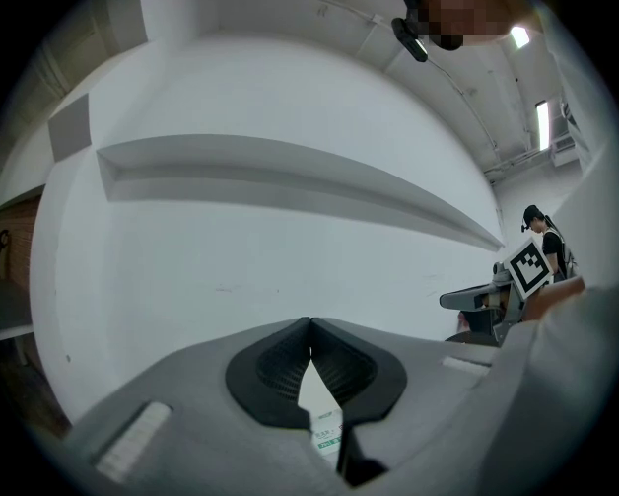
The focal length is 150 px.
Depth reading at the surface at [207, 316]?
40.7 centimetres.
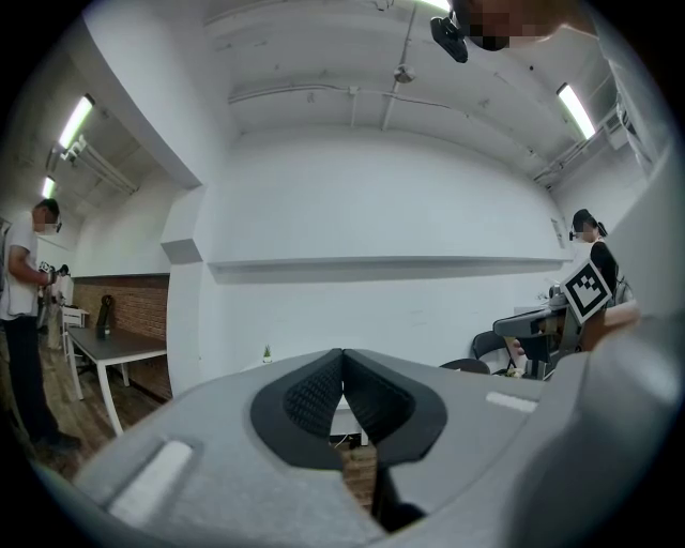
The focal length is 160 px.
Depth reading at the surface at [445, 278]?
132.8 centimetres.
